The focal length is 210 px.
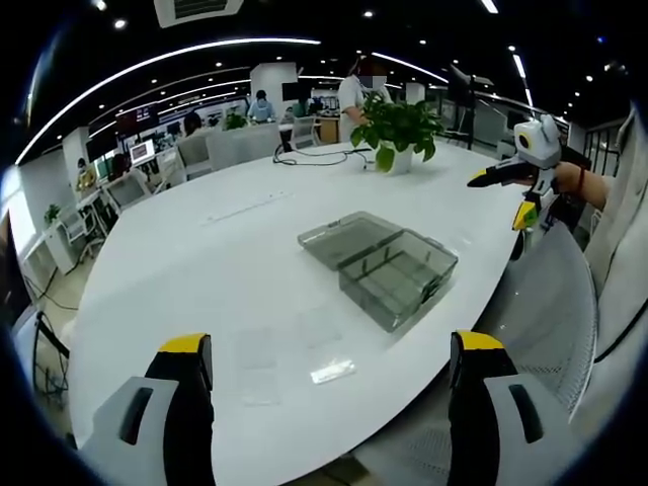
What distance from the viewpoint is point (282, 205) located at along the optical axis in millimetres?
574

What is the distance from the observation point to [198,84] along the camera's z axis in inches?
148.79

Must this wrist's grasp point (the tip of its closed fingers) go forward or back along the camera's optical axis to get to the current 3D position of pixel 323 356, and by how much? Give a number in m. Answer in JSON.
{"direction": "forward", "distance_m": 0.118}

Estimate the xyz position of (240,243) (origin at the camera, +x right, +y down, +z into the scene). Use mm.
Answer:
(-190, 2, 431)

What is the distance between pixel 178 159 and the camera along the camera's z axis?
1.532 meters

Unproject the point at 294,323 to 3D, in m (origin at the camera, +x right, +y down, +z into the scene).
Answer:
(-0.048, 0.111, 0.275)

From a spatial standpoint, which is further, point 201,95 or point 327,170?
point 201,95

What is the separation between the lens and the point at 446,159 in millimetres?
1047

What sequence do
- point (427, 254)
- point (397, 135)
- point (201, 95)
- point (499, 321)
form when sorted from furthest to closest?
point (201, 95), point (397, 135), point (427, 254), point (499, 321)

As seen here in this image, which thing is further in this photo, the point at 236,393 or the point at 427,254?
the point at 427,254

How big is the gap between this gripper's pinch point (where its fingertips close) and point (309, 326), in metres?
0.167

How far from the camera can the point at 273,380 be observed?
0.207 m

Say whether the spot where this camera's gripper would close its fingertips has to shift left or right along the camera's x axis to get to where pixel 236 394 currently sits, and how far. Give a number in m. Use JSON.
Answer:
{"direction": "left", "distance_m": 0.112}

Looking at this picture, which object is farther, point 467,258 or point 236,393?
point 467,258

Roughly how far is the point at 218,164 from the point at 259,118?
2956mm

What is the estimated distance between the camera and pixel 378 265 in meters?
0.360

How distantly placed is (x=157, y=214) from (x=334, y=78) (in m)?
5.820

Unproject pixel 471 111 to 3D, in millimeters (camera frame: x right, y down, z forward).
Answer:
(1482, -1361, 1541)

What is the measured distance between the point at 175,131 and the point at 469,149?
21.076ft

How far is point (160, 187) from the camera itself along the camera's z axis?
1.556 metres

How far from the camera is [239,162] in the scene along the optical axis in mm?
1066

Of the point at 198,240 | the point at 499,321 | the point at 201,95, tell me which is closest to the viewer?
the point at 499,321

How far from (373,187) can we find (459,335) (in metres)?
0.611

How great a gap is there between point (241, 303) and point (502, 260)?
51.6cm

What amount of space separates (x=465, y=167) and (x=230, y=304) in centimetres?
120.4

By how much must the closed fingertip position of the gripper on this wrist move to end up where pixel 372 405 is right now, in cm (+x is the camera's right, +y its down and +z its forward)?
(4.3, 11.9, 6.3)

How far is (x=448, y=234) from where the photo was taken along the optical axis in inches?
16.99
